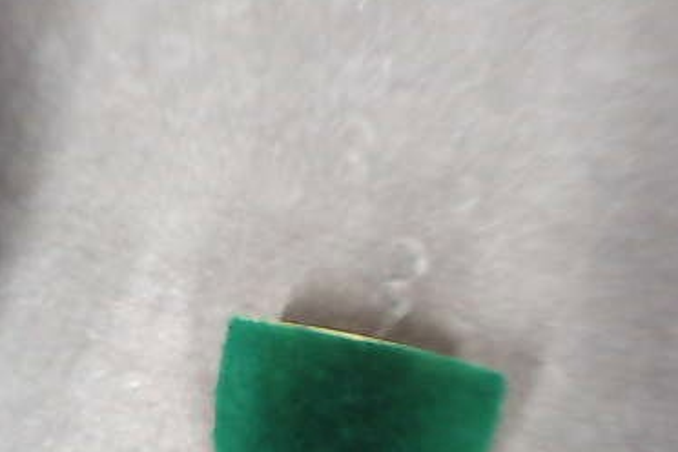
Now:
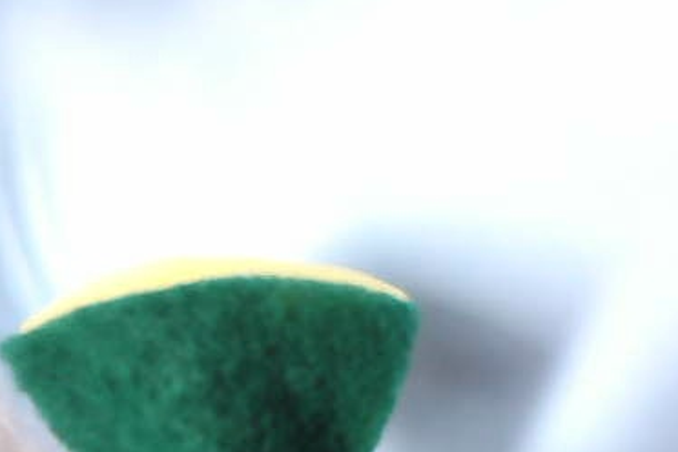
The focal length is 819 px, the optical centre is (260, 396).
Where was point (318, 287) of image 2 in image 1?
moved
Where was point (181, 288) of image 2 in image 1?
moved
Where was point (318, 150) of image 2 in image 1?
out of view
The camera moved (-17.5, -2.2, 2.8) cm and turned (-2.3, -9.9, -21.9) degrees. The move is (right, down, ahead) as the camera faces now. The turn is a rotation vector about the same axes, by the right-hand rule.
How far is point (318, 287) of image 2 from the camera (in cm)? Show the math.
Same point in image 1: it moved, so can't triangulate
Depth by eye: about 12.7 cm
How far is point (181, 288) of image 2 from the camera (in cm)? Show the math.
Same point in image 1: it moved, so can't triangulate
Depth by eye: about 12.2 cm
